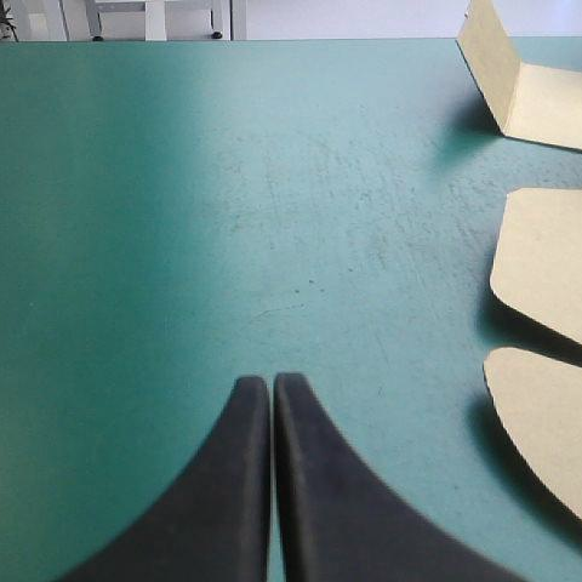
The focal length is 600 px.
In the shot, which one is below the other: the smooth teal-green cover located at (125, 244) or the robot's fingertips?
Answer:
The robot's fingertips.
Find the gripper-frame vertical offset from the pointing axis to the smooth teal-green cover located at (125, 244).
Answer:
2.7 inches down.
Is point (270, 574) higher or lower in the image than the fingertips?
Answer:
Lower.
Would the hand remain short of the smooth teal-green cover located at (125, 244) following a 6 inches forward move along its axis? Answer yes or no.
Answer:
Yes.
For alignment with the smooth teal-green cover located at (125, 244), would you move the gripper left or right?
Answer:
left
